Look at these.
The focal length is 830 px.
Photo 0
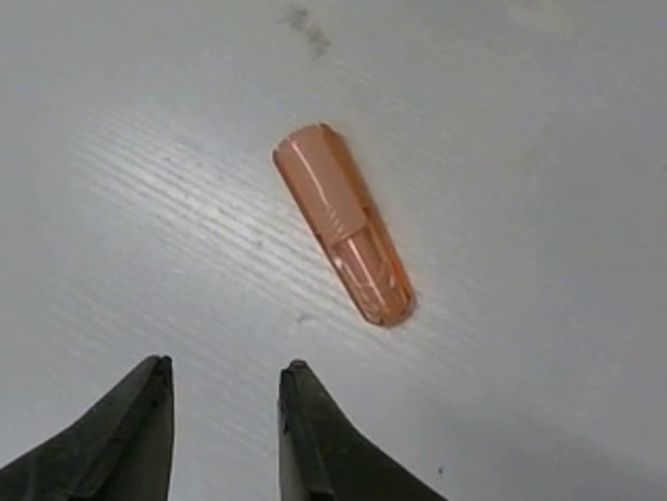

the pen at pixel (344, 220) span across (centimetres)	2.5
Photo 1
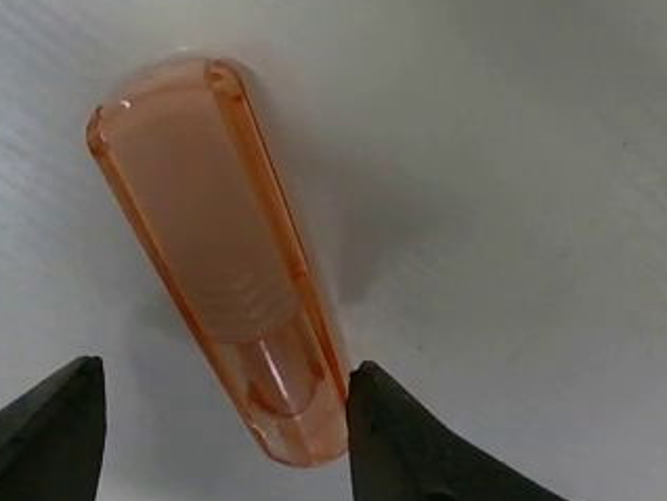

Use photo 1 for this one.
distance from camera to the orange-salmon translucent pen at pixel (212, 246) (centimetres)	14.1
